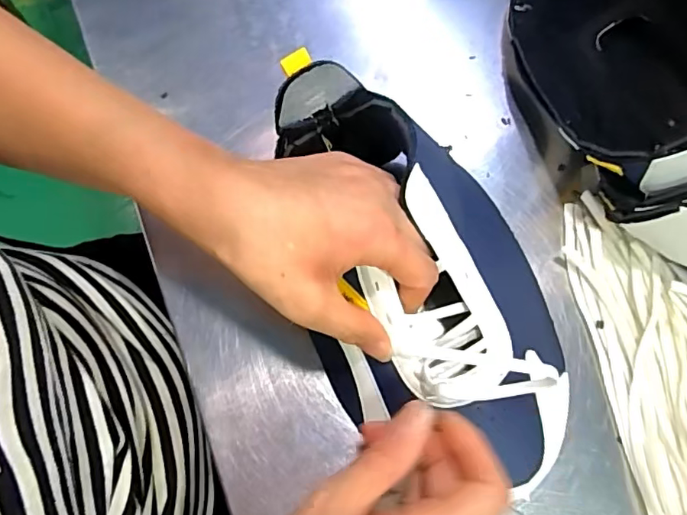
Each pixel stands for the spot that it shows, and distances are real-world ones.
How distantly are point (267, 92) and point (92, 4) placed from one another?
0.160 meters

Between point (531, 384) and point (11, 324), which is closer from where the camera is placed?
point (11, 324)

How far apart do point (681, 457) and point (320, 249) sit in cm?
23.7

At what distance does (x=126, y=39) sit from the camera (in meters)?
0.408

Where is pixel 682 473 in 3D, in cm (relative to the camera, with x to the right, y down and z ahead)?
(18.9, 12.0, 29.3)

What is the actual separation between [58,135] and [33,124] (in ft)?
0.042

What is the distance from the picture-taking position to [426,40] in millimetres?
400

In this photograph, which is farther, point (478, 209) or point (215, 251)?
point (478, 209)

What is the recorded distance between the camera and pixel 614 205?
32.3 cm

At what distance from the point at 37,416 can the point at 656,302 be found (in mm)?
326

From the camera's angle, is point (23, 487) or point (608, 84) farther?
point (608, 84)

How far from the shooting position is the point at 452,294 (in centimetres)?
28.3

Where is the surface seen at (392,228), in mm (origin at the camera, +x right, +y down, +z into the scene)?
(23, -13, 244)

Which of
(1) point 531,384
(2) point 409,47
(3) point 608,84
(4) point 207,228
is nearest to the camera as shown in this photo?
(4) point 207,228

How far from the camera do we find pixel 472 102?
383mm

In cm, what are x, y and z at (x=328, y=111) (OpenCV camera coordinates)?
(-0.8, -8.6, 31.0)

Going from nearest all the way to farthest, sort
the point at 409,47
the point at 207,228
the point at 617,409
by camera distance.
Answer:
the point at 207,228 → the point at 617,409 → the point at 409,47

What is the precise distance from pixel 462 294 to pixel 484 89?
0.601ft

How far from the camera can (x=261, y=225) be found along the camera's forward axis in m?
0.237

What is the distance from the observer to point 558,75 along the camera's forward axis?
1.207ft

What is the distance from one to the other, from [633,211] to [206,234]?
9.40 inches

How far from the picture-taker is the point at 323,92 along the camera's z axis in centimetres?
29.9

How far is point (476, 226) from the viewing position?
12.96 inches
